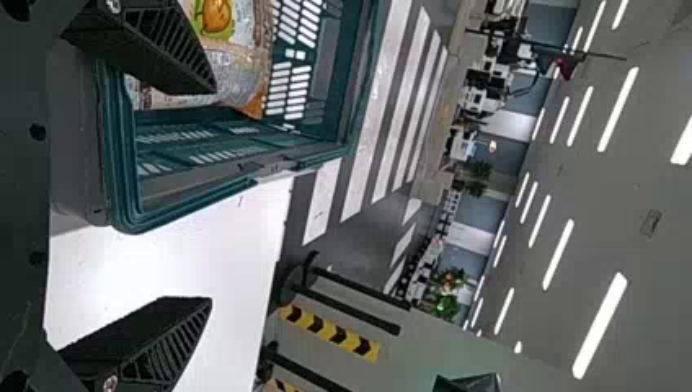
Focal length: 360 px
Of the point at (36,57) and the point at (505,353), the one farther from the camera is the point at (505,353).
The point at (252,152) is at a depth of 31 centimetres.
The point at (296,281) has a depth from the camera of 272 centimetres.
